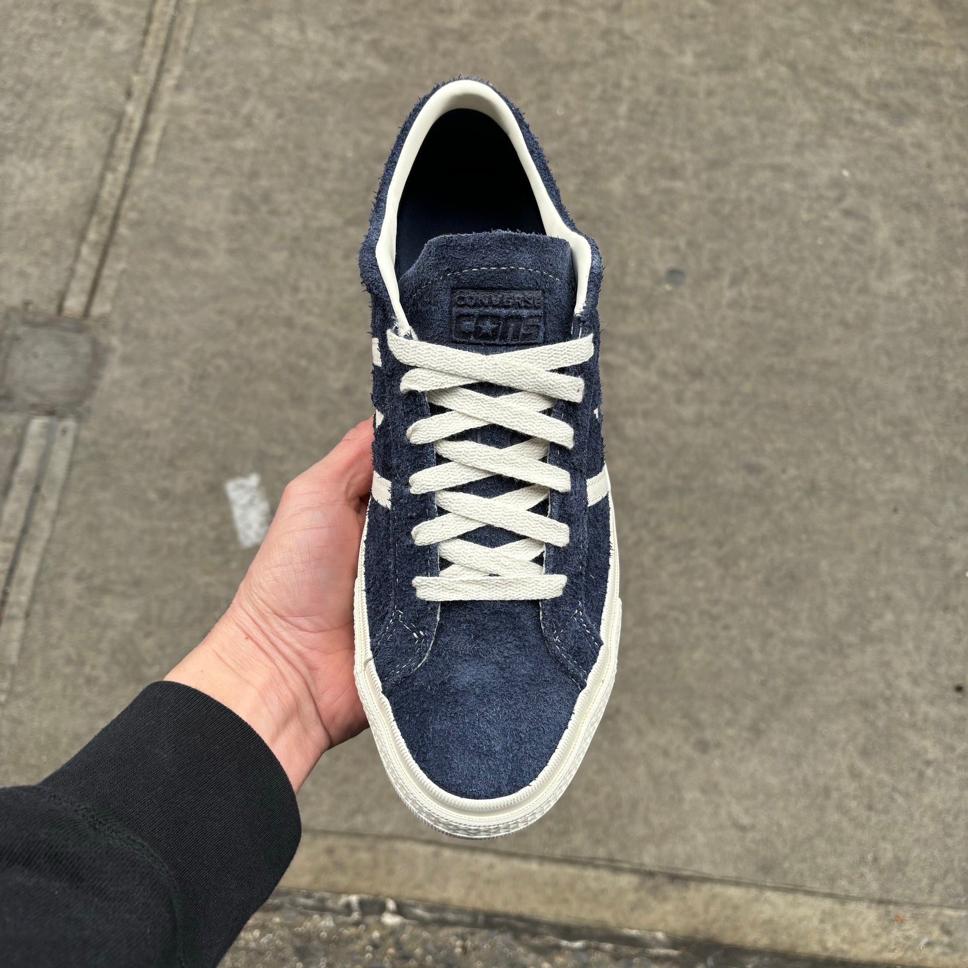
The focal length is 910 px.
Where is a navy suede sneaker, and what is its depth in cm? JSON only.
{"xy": [483, 475], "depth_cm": 34.8}
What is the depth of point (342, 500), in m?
0.41
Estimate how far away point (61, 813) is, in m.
0.28
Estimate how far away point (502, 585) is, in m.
0.34
